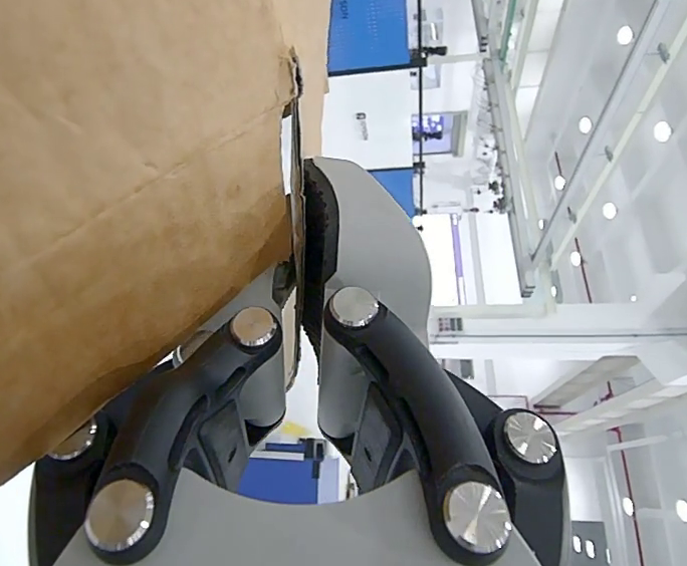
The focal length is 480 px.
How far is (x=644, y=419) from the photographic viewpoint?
23.475 feet

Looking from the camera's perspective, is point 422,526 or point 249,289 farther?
point 249,289

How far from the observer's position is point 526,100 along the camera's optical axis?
6673 mm

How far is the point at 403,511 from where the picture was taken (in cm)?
6.8

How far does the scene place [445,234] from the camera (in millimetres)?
6816

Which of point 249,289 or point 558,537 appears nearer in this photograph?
point 558,537

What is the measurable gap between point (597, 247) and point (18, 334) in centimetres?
764.2

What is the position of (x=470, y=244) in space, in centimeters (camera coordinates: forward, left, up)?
(693.6, -167.5, 51.1)

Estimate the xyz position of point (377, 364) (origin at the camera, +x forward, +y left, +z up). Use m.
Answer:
(0.085, -0.004, -0.014)

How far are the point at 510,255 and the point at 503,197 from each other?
2.757ft

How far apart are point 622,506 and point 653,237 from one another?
3894mm

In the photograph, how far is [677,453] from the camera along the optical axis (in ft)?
21.50

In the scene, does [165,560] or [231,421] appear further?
[231,421]

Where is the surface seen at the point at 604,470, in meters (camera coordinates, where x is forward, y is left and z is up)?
(7.506, -3.664, -2.688)

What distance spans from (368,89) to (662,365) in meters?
4.44

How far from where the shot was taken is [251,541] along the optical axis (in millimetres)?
64

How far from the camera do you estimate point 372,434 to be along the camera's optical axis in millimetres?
93

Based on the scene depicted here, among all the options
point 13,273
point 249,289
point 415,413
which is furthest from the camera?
point 249,289

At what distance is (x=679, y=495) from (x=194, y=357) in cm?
808.9

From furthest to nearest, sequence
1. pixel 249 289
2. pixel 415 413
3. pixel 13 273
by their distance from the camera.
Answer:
pixel 249 289 > pixel 415 413 > pixel 13 273

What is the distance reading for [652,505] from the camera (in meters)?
6.98

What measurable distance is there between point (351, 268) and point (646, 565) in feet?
28.97

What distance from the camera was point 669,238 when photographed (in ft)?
18.01
